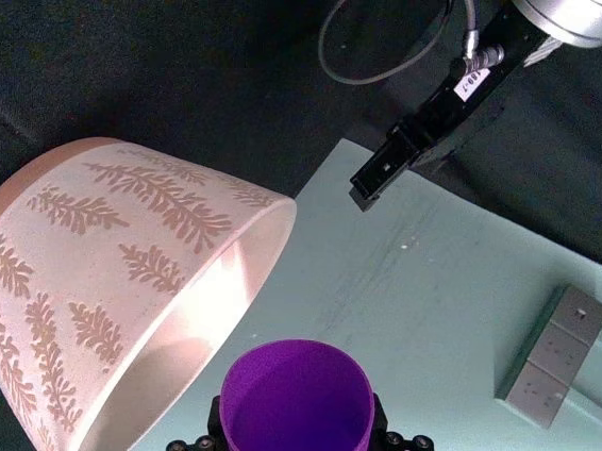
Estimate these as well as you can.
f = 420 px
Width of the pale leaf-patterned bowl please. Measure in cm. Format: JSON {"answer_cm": 9.7}
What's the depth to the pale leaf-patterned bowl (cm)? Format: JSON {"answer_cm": 11.2}
